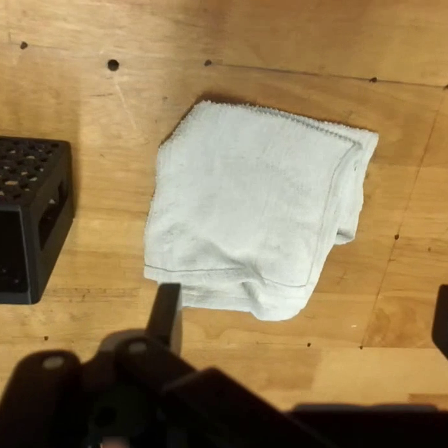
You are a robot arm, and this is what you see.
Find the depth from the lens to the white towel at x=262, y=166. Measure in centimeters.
42.8 centimeters

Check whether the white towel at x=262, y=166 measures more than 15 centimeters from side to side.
yep

